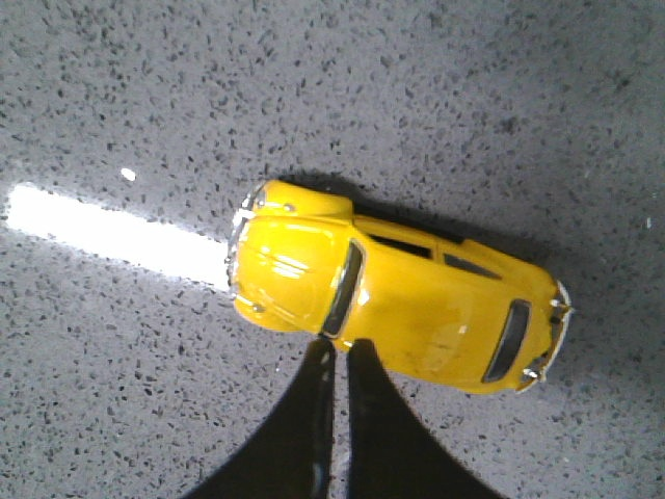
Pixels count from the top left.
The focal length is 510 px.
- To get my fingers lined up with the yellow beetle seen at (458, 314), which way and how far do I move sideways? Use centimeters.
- Close to 3.5 centimeters to the right.
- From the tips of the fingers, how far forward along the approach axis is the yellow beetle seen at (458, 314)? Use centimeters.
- Roughly 3.0 centimeters.
